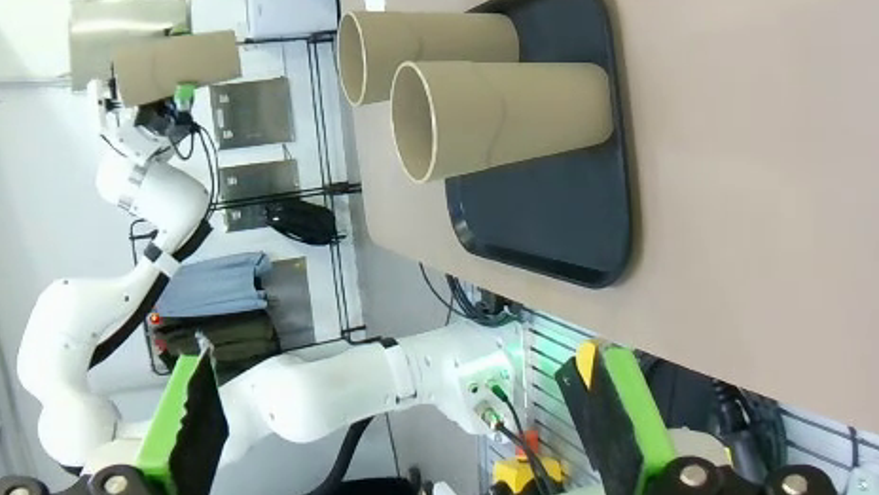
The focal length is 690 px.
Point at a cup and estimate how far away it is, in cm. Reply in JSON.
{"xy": [376, 42], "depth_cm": 57.0}
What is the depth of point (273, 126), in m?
4.361
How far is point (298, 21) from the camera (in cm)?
430.3
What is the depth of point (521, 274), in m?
0.685
